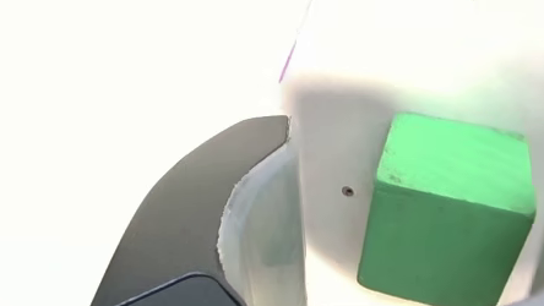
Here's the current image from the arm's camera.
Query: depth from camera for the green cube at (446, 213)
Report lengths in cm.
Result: around 12.4 cm
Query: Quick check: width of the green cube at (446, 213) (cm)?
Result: around 4.0 cm
